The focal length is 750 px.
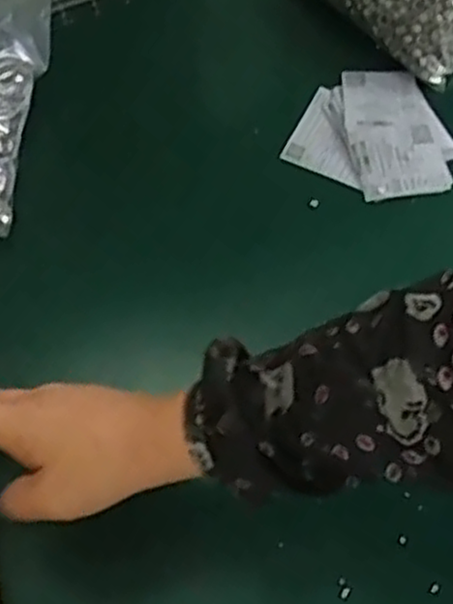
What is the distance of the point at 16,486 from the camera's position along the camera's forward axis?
1.283 feet

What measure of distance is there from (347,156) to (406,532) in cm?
26.7

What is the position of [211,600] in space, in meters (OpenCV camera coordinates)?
(-0.007, 0.163, 0.444)

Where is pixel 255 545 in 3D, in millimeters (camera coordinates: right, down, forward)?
(17, 137, 452)

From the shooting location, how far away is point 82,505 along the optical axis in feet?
1.229

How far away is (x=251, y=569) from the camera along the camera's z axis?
1.471ft

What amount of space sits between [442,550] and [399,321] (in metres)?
0.187

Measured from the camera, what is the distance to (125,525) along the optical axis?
45.1cm

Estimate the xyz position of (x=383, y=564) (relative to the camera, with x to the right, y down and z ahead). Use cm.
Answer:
(9.1, 14.8, 44.7)

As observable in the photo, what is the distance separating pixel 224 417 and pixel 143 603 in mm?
159

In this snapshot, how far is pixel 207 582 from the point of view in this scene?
44.6 cm

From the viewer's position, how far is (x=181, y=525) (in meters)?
0.452

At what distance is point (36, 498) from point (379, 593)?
0.201m

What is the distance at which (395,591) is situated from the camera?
44.2cm

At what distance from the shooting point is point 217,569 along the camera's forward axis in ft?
1.469

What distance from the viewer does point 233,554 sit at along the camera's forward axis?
450 millimetres

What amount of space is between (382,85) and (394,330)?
0.319 m
